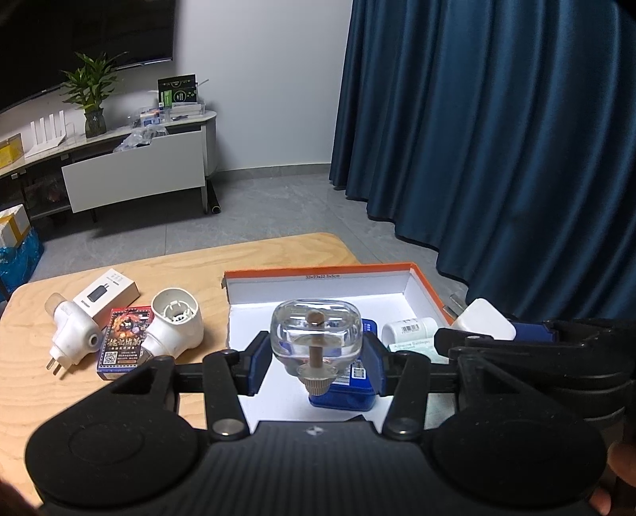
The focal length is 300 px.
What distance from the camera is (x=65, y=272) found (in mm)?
861

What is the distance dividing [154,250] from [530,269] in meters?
1.35

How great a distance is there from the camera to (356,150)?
135.9cm

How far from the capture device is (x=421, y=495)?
0.04 m

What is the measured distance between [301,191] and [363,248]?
0.57 m

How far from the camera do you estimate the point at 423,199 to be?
1102 mm

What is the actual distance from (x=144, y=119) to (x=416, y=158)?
44.54 inches

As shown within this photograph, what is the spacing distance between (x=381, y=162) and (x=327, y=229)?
38.3 centimetres

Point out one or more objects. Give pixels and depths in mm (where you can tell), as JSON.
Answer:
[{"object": "box", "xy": [318, 274], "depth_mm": 335}, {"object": "blue tin", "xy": [350, 391], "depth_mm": 232}, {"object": "green-white carton", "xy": [413, 347]}, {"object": "card pack", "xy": [125, 343], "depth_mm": 251}, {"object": "small carton", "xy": [105, 292], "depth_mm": 293}, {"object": "table", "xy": [192, 272], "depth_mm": 376}]

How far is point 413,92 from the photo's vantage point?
1.00 metres

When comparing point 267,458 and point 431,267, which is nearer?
point 267,458

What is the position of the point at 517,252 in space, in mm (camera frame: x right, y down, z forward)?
(613, -61, 765)

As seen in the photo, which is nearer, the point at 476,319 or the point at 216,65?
the point at 476,319

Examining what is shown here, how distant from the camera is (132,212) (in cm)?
123.0

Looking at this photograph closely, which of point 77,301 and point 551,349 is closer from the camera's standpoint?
point 551,349

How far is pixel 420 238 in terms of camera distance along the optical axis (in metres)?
1.20

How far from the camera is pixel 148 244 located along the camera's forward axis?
105.7 cm

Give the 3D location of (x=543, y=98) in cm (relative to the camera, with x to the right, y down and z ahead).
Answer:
(61.5, -47.7, 52.5)
